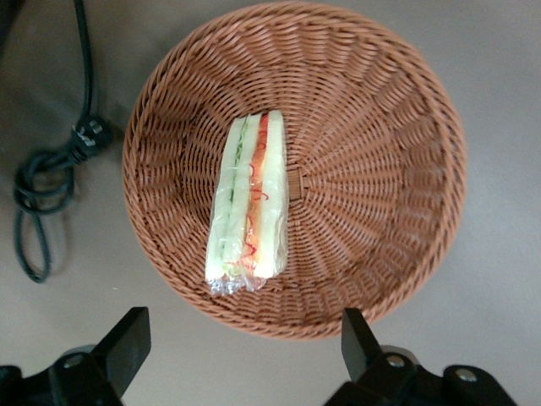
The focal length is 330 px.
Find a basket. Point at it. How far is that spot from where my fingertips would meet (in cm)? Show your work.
Where the fingertips would meet: at (248, 312), depth ~ 16.3 cm
Basket: at (373, 169), depth ~ 30.9 cm
Forward = object depth - fingertip depth = 30.9 - 16.3 = 14.6 cm
Right of the fingertips ~ 10.7 cm
Down from the fingertips ~ -8.8 cm
Straight-line distance = sqrt(forward**2 + right**2 + down**2) = sqrt(14.6**2 + 10.7**2 + (-8.8)**2) = 20.1 cm
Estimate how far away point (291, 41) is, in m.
0.27
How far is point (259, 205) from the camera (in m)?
0.24
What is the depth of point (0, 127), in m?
0.35
